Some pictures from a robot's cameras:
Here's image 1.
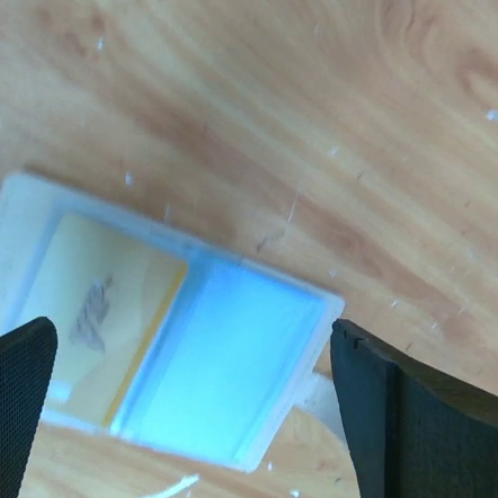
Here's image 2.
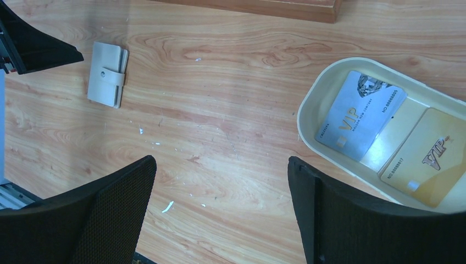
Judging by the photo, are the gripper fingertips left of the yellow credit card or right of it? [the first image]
right
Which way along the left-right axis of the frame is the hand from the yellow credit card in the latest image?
left
